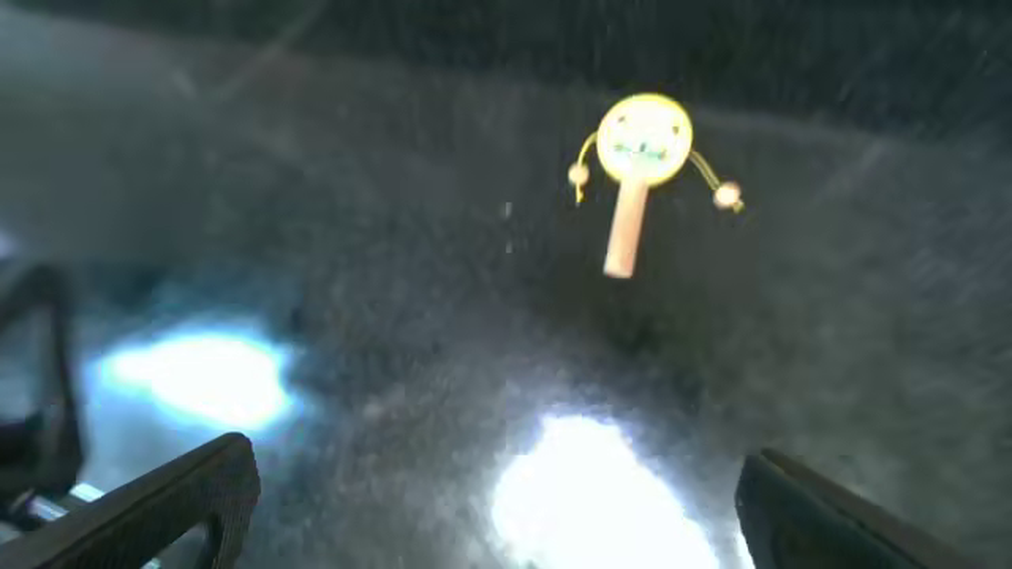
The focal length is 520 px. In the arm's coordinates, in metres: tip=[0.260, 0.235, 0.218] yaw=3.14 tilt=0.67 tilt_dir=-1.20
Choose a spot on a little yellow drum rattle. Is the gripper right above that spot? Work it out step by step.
Little yellow drum rattle: at (636, 165)
Where the gripper would land: (606, 388)
Gap right in the picture ≈ 0.018 m
Gap up in the picture ≈ 0.129 m
Picture right, in the arm's axes = (cos(yaw), sin(yaw)) = (cos(3.14), sin(3.14)) = (-1.000, 0.002)
Picture up, in the arm's axes = (-sin(yaw), cos(yaw)) = (-0.002, -1.000)
Move = gap right × picture right + gap up × picture up = 0.018 × (-1.000, 0.002) + 0.129 × (-0.002, -1.000) = (-0.018, -0.129) m
Goal = tip + move = (0.260, 0.235) + (-0.018, -0.129) = (0.242, 0.106) m
Distance to move = √((-0.018)² + (-0.129)²) = 0.130 m
Lined up (within 0.02 m)? 0.130 ≥ 0.02, so no
